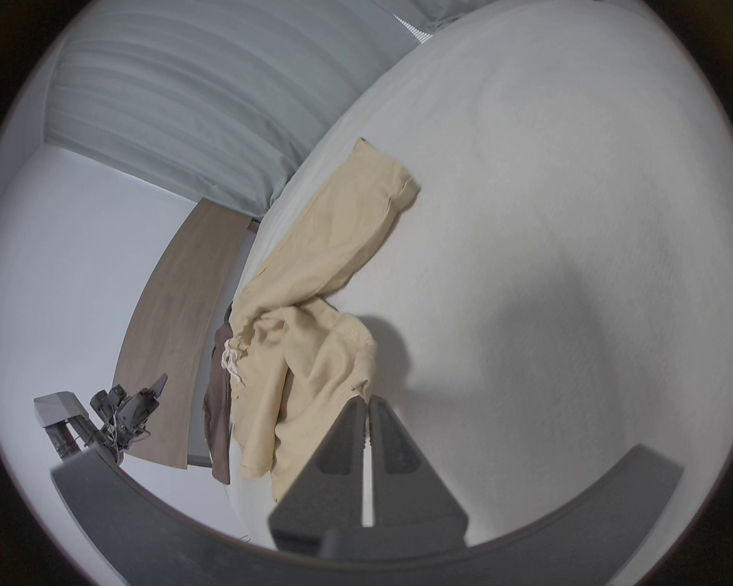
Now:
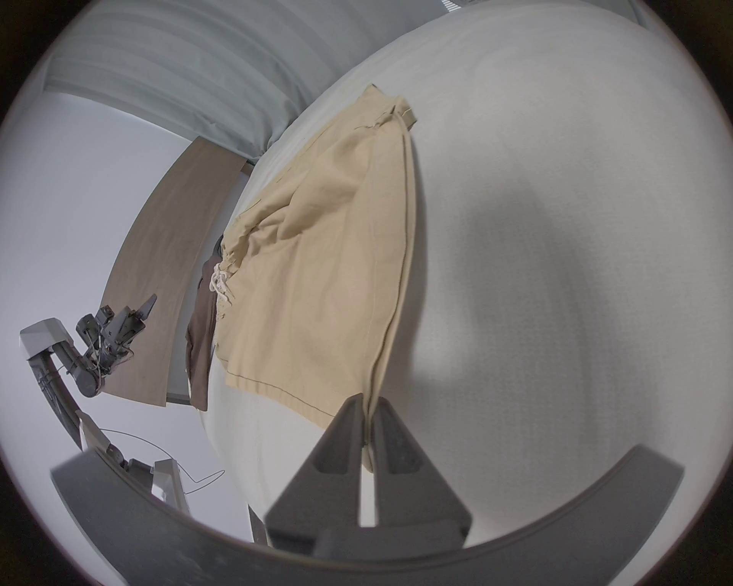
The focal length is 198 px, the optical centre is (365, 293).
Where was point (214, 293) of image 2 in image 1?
[227, 371]
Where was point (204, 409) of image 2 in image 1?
[227, 482]
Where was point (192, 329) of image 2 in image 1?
[208, 400]
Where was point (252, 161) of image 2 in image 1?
[257, 219]
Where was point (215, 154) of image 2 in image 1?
[221, 214]
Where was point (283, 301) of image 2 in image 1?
[296, 414]
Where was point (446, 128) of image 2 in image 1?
[463, 203]
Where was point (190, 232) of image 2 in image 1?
[202, 295]
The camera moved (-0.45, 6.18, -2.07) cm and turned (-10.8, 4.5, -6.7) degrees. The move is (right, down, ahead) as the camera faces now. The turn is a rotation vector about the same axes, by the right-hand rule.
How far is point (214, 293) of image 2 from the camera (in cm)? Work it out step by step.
In image 1: (227, 371)
Lens distortion: too large to triangulate
Depth by eye ~ 39.1 cm
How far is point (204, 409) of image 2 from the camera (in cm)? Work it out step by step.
In image 1: (227, 482)
Lens distortion: too large to triangulate
Depth by eye ~ 35.9 cm
